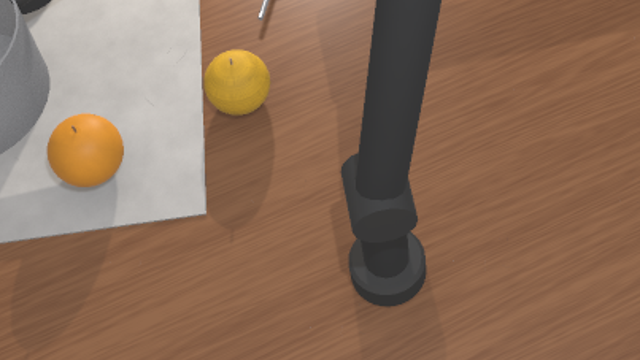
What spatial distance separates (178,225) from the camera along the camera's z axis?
1120 millimetres

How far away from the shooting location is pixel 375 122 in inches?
31.77

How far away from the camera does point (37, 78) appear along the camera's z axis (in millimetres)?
1189

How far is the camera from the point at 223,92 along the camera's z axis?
44.72 inches

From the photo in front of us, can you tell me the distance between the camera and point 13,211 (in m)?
1.15

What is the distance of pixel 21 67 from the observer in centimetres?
114.7
